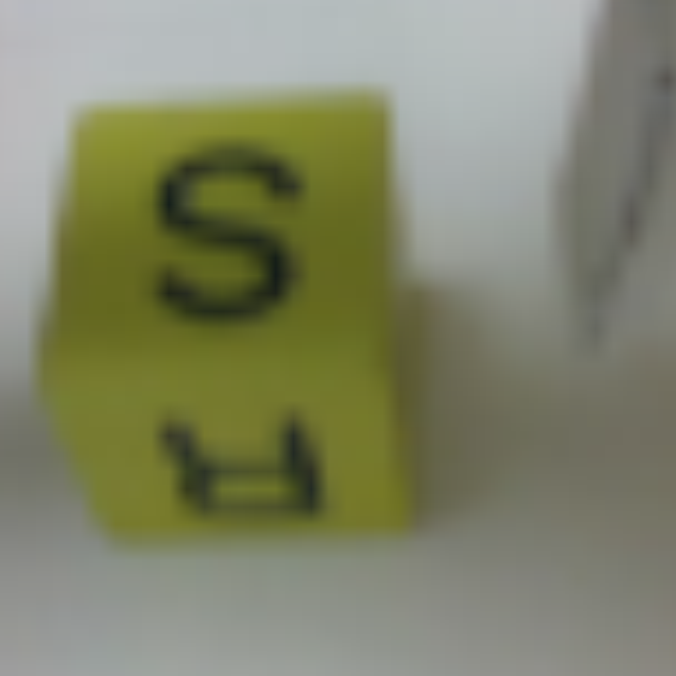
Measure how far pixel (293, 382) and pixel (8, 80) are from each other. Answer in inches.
Looks like 3.5 in.
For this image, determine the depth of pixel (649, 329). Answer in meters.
0.214 m from the camera.
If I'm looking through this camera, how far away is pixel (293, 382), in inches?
I'd say 6.6 in.
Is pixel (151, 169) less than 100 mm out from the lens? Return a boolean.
False
